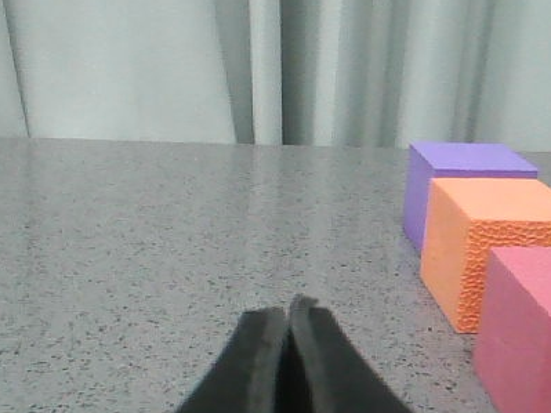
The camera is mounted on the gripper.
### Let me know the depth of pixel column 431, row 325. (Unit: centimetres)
~33.5 centimetres.

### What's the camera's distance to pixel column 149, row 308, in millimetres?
~343 millimetres.

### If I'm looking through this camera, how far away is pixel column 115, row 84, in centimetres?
~63.2 centimetres.

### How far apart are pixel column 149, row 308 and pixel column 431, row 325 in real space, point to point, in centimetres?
~14.1 centimetres.

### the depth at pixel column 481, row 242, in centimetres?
~31.1 centimetres.

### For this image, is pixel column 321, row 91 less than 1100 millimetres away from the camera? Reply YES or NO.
YES.

